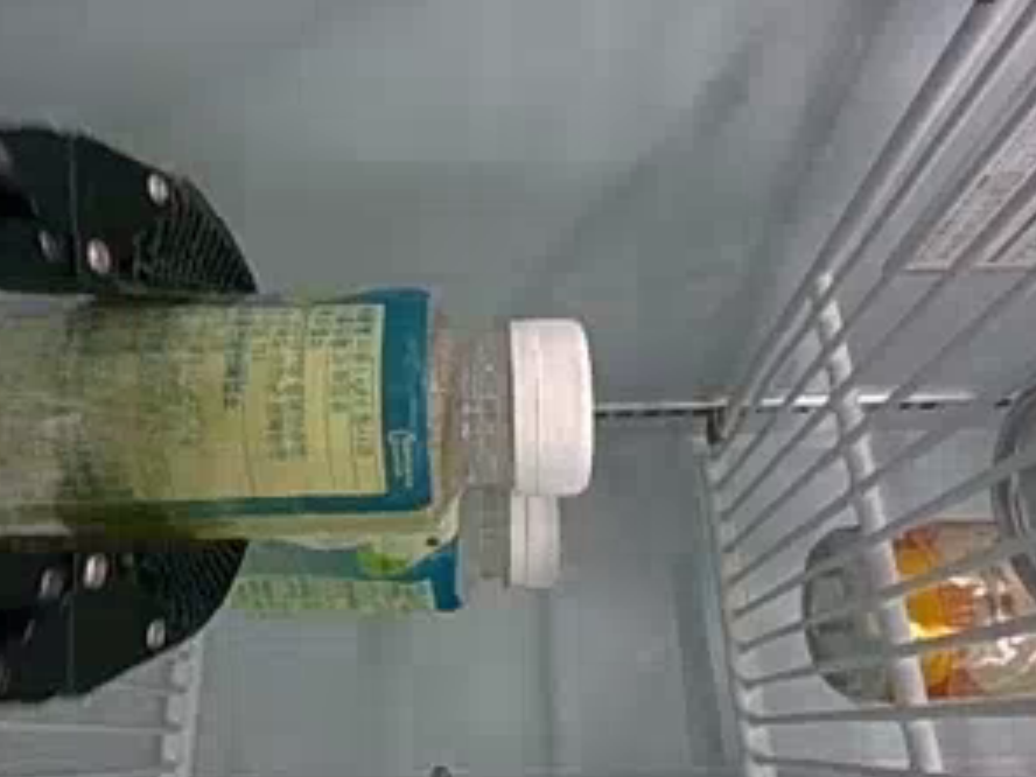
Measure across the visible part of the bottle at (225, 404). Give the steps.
Real size ≈ 4.7 cm
Opposite edges: (225, 302), (225, 537)
Apparent size = 537 − 302 = 235 px
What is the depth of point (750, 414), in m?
0.361
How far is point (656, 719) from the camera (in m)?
0.398
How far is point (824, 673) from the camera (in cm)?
27.6
